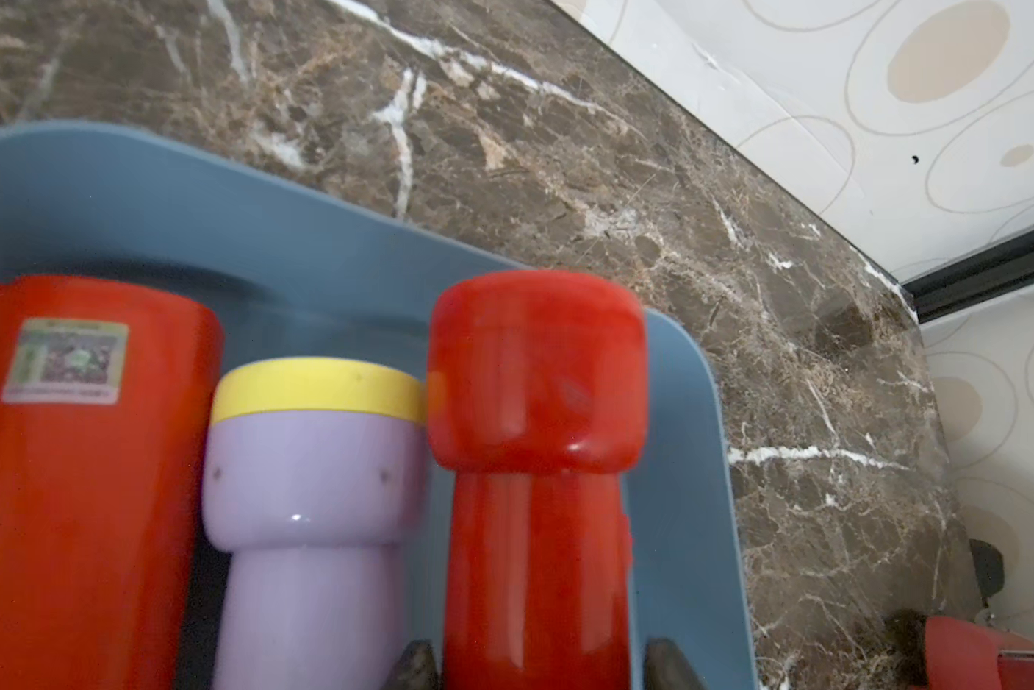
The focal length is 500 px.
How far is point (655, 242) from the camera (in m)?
0.246
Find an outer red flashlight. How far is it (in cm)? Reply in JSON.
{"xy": [538, 423], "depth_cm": 8.0}
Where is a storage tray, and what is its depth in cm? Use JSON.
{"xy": [67, 179], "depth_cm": 9.1}
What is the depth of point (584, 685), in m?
0.078
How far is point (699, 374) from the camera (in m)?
0.169
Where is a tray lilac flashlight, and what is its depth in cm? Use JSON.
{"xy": [305, 530], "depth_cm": 9.1}
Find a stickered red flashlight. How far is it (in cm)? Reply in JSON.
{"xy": [45, 524], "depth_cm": 7.7}
